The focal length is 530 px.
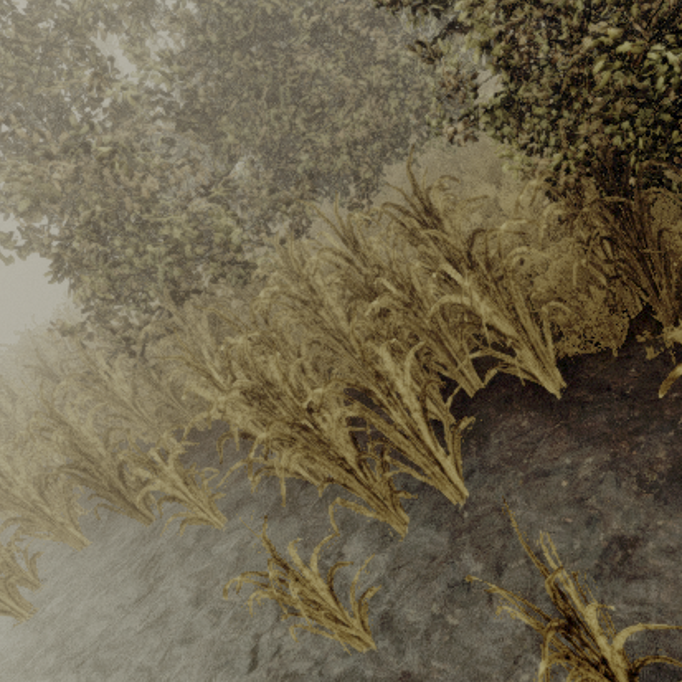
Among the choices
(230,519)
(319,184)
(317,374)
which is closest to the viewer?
(317,374)

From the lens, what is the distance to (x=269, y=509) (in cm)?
545

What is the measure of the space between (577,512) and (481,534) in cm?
67

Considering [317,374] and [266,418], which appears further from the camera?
[317,374]

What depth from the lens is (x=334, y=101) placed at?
28.9 feet

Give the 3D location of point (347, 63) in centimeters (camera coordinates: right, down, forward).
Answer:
(13, -465, 844)

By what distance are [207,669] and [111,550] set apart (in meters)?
3.00

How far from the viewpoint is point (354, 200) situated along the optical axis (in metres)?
7.94

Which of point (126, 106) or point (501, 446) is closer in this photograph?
point (501, 446)

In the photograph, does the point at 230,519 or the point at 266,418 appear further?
the point at 230,519

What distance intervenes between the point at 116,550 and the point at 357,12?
777cm

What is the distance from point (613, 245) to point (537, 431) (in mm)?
1540

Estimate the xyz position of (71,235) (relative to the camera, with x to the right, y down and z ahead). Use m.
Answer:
(-3.26, -1.34, 6.83)

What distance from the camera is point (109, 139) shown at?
21.3 feet

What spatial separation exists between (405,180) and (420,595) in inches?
372

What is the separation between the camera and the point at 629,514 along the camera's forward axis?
120 inches

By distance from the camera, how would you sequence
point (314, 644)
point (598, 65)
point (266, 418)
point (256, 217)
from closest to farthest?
point (598, 65) < point (314, 644) < point (266, 418) < point (256, 217)

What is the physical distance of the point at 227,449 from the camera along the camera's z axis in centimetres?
703

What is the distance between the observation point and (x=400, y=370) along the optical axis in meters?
4.32

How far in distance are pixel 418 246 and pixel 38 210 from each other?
501cm

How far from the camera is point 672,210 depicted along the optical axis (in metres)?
4.22

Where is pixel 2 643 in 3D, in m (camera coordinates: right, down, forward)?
(-3.71, 3.32, 6.80)
